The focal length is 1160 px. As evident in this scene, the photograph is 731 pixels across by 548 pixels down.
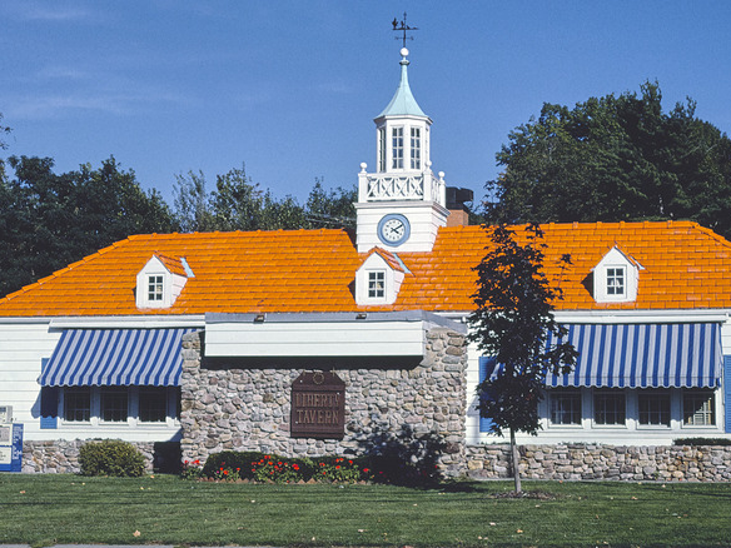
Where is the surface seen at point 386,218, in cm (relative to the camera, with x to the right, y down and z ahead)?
(66, -177, 3681)

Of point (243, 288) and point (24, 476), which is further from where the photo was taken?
point (243, 288)

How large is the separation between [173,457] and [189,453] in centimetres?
291

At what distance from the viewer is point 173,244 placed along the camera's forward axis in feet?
130

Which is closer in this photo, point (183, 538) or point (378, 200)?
point (183, 538)

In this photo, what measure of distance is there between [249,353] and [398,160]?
34.2 feet

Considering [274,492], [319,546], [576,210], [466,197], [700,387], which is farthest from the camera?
[576,210]

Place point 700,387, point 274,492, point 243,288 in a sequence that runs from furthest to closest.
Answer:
1. point 243,288
2. point 700,387
3. point 274,492

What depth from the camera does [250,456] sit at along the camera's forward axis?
28.3 m

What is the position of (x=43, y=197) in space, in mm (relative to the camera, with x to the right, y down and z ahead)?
(-15410, -3682, 55980)

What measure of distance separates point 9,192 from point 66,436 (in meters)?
23.4

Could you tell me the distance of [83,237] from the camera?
180 feet

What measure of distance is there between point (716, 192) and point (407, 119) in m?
20.2

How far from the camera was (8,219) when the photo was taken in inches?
2166

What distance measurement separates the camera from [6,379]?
118 feet

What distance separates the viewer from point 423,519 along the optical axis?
66.7 feet

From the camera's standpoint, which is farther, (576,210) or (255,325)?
(576,210)

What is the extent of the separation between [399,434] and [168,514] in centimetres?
829

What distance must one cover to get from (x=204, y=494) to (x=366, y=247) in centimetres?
1397

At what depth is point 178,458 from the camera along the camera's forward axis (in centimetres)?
3240

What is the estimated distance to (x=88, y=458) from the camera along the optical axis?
3152cm

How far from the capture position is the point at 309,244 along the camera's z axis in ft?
125

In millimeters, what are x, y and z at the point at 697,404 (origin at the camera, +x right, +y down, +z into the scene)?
(9073, 3572, 31494)
